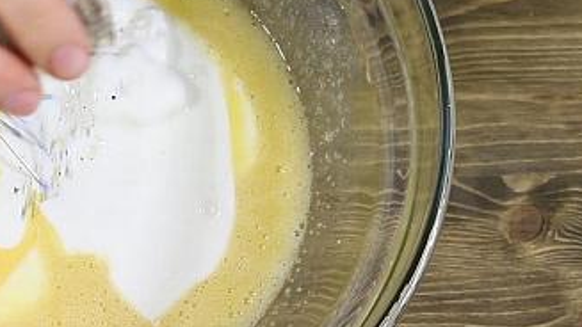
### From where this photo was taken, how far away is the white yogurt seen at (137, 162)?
about 0.591 meters

